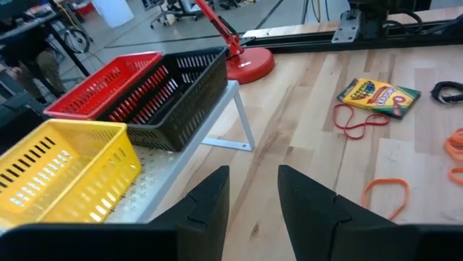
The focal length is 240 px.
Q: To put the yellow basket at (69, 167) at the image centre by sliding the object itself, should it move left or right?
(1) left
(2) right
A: (2)
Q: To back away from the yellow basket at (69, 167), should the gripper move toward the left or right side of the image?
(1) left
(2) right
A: (2)
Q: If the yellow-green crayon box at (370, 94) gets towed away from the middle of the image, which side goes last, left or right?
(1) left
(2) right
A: (1)
